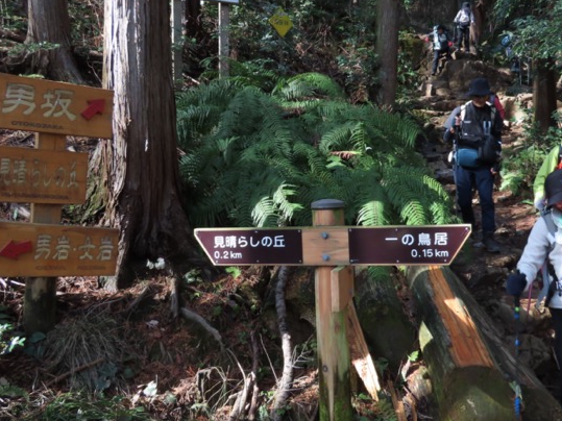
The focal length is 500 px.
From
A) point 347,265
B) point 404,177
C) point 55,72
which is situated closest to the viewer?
point 347,265

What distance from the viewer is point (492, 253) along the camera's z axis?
18.9 ft

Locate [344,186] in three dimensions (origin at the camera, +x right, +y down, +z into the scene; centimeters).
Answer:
(63, -24, 489)

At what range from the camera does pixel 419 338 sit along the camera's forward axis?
391cm

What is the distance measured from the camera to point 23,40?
817 centimetres

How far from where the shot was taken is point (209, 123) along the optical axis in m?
6.05

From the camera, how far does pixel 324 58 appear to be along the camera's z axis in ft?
40.5

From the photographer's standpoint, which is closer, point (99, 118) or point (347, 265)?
point (347, 265)

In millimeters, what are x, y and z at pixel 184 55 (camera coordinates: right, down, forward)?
(-1839, -2973, 9637)

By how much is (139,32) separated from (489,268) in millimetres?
4251

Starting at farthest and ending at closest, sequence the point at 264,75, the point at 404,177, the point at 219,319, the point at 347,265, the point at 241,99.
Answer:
1. the point at 264,75
2. the point at 241,99
3. the point at 404,177
4. the point at 219,319
5. the point at 347,265

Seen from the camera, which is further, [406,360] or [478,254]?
[478,254]

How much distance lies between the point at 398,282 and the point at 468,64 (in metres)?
11.0

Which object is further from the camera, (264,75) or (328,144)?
(264,75)

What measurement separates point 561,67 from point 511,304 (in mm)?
4812

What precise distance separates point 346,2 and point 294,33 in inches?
419

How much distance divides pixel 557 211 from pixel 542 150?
576 cm

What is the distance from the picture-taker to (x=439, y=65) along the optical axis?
48.4 feet

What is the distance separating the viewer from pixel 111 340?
3906 millimetres

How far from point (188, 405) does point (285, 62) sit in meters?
9.07

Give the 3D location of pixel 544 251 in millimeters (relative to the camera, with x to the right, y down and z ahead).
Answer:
(1802, 282, 3286)

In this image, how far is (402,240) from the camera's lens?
281 cm

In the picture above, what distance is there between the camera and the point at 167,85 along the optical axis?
183 inches
